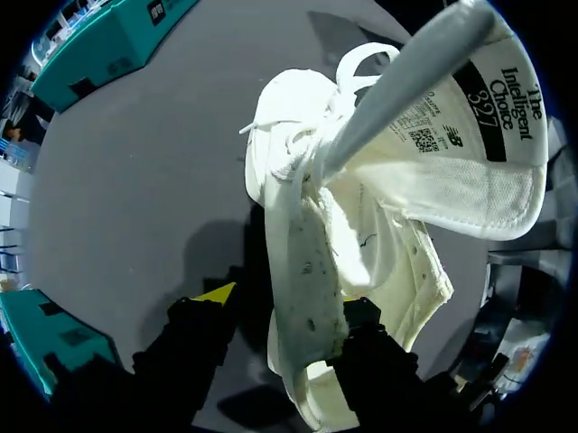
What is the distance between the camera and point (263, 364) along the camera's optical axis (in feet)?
0.480

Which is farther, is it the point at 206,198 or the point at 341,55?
the point at 341,55

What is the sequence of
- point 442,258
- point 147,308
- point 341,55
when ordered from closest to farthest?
point 147,308
point 442,258
point 341,55

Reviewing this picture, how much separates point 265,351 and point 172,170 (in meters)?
0.199

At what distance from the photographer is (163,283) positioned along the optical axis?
0.490 ft

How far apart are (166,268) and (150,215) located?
5.4 cm

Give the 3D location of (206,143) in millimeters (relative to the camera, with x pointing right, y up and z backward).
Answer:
(-74, 70, -169)

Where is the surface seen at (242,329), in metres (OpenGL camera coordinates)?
(-0.036, -0.106, -0.151)

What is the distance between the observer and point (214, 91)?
17.8 centimetres

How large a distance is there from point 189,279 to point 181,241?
0.116ft

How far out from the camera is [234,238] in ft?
0.529

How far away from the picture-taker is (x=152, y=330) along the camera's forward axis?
14.0 cm

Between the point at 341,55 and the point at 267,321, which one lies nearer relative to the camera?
the point at 267,321

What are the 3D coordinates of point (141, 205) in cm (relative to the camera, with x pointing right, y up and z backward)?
(-14.2, 1.0, -15.6)

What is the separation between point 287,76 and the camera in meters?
0.159

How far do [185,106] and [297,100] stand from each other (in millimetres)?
127

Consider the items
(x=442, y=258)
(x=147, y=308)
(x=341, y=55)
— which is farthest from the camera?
(x=341, y=55)

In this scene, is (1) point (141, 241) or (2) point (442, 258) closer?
(1) point (141, 241)

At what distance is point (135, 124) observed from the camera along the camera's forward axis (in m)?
0.165

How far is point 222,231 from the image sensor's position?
0.161 metres

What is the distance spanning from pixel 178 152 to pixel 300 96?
0.429 ft

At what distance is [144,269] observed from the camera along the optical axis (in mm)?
149

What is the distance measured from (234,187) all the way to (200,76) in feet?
0.540
